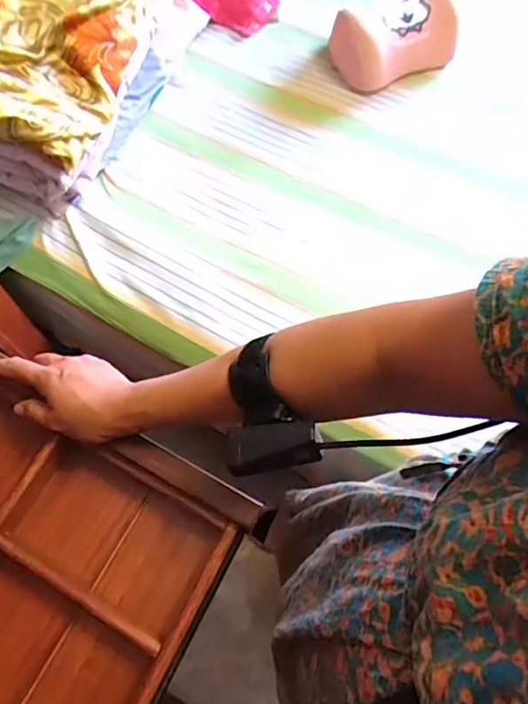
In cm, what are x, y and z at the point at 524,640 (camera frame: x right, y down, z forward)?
(11.1, 12.3, 23.3)

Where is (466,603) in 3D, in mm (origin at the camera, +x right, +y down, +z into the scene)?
(99, 123, 263)

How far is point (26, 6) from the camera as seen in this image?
2.611 feet

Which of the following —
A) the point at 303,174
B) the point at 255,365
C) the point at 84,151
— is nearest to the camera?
the point at 255,365

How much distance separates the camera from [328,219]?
3.039 ft

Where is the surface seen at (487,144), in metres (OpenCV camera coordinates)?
(0.430, -0.405, 1.004)

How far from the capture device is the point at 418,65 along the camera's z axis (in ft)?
3.960

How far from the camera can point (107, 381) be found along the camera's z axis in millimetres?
453

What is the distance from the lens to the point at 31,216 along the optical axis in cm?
91.4

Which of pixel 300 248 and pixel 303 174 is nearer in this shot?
pixel 300 248

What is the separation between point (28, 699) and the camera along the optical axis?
0.422 m

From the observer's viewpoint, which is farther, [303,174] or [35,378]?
[303,174]

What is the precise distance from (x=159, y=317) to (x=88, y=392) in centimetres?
45.0

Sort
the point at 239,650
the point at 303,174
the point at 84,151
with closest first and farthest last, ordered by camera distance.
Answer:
the point at 84,151 < the point at 303,174 < the point at 239,650

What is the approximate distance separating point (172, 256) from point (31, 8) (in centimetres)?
47.3

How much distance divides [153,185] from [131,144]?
0.127m

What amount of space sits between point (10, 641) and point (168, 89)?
103.4cm

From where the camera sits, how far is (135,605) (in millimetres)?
467

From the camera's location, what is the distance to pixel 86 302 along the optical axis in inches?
35.37

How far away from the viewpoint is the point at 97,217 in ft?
3.018

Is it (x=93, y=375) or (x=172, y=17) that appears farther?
(x=172, y=17)

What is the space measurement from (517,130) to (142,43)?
0.679m

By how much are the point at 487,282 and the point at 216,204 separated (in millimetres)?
749
